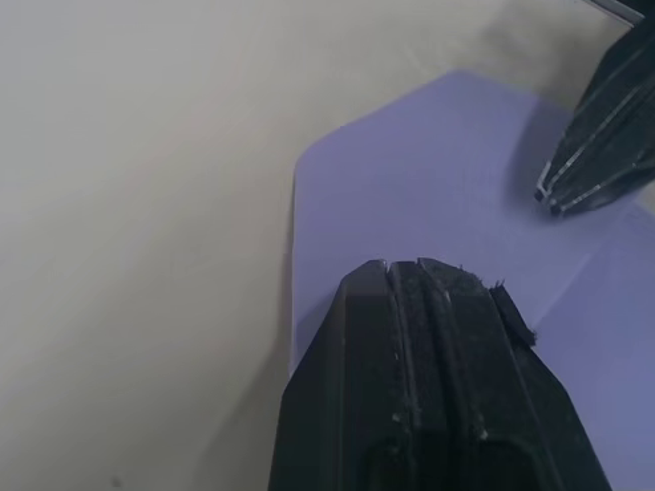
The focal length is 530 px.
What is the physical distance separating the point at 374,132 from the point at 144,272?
6.6 centimetres

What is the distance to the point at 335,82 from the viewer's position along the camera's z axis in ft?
0.473

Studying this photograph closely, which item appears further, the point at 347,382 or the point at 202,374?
the point at 202,374

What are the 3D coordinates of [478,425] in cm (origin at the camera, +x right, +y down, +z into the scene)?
(1.6, 2.0, 5.6)

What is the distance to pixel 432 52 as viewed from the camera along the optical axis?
15.6 cm

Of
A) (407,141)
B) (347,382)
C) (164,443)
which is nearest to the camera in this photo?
(347,382)

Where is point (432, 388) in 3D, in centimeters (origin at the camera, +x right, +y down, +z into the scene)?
(1.2, 1.7, 6.1)

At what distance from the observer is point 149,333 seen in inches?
4.10

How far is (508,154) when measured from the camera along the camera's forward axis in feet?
0.413

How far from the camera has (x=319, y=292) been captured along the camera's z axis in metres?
0.104

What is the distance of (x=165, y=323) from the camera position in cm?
10.5

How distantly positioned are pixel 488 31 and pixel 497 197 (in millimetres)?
77

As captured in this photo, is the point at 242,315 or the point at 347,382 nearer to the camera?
the point at 347,382

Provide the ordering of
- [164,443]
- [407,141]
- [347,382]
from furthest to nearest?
[407,141] → [164,443] → [347,382]

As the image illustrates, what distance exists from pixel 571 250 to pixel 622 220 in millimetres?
17

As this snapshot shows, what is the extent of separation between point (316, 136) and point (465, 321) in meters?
0.077

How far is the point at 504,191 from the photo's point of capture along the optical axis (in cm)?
11.8

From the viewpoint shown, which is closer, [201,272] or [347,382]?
[347,382]

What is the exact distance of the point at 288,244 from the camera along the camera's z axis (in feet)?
0.374

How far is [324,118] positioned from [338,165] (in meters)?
0.017

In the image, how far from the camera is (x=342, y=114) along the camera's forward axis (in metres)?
0.136

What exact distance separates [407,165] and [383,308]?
0.209 ft

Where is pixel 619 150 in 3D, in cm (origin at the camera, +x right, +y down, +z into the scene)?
(5.9, -1.9, 10.1)
